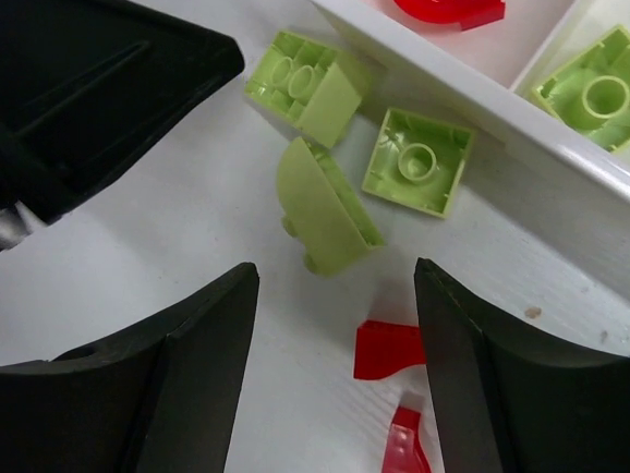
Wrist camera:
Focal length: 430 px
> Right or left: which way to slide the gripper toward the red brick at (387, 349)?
Right.
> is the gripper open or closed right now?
the gripper is open, with a gap between its fingers.
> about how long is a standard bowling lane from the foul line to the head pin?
about 60 feet
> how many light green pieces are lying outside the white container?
three
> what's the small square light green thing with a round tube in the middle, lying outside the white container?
an upside-down toy brick
